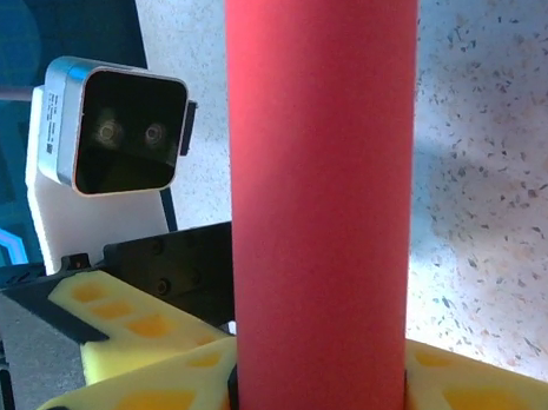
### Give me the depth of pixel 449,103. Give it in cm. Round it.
Estimated at 16 centimetres.

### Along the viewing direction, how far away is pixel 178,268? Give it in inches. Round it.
7 inches or so.

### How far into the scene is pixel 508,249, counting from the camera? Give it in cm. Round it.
The depth is 15 centimetres.

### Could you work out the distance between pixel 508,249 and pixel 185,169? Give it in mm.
Roughly 450 millimetres.

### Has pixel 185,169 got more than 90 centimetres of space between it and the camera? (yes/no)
No.

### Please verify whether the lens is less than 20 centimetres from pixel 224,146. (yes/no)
No.

